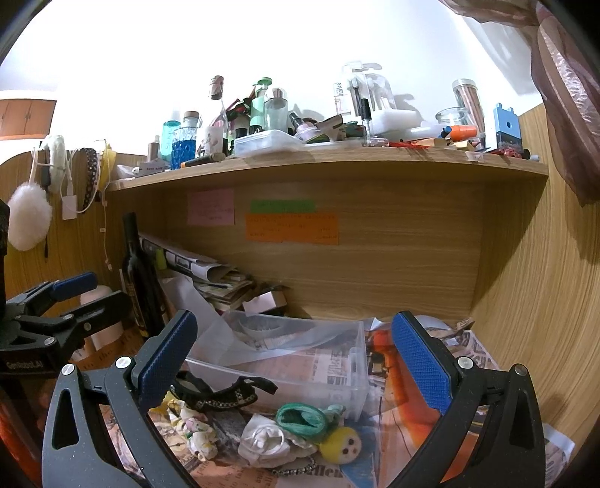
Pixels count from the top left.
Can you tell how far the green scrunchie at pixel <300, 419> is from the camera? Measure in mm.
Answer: Around 198 mm.
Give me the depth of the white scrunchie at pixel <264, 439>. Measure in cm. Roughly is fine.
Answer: About 17 cm.
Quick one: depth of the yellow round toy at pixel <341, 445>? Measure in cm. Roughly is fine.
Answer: It's 18 cm away.
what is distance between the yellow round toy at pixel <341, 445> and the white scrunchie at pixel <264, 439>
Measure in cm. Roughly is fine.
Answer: Just about 8 cm.
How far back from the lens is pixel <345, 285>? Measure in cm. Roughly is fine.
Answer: Roughly 48 cm.
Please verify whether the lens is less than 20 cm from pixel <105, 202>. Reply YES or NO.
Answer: NO
